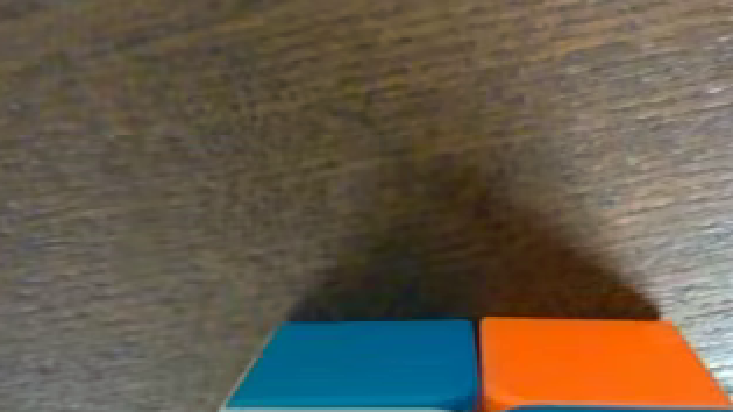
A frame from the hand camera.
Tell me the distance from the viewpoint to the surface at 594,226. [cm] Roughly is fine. Around 9 centimeters
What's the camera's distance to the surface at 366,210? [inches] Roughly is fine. Around 4 inches
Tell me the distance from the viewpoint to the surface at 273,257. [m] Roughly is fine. Around 0.10 meters
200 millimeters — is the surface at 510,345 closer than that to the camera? Yes
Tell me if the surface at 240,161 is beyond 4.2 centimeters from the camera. Yes
